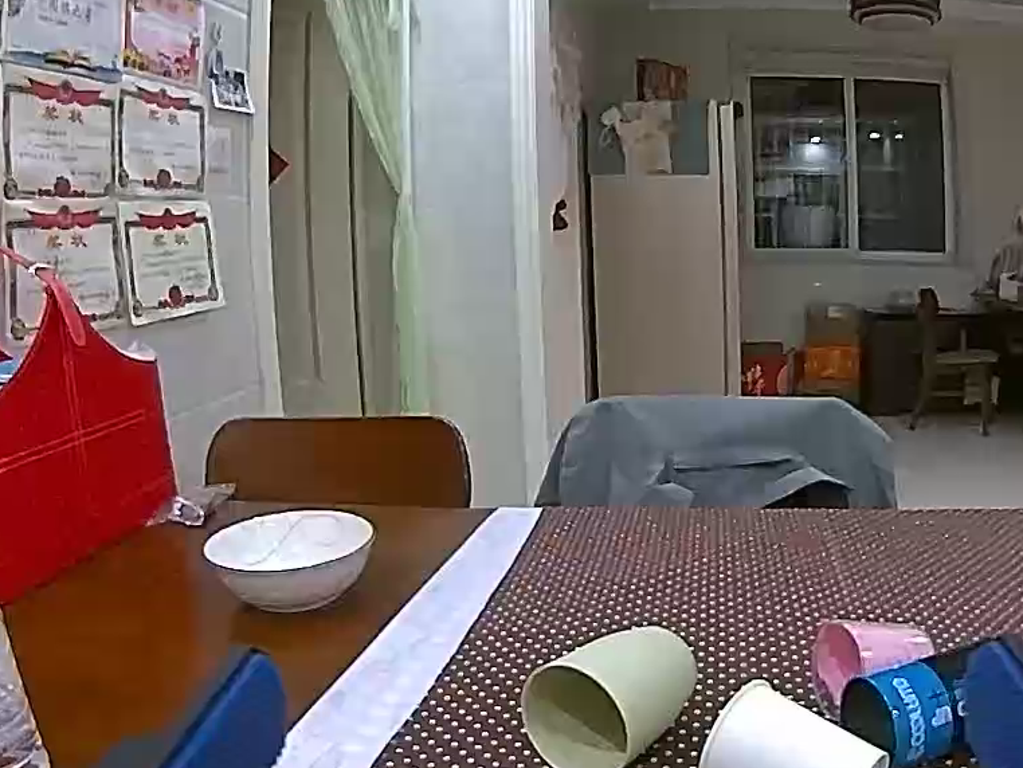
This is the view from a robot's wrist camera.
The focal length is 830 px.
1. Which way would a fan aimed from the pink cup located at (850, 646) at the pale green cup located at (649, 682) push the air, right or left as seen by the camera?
left
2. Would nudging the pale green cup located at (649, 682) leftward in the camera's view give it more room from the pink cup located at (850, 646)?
yes
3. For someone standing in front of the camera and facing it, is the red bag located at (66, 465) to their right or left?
right
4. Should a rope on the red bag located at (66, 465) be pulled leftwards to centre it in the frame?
no
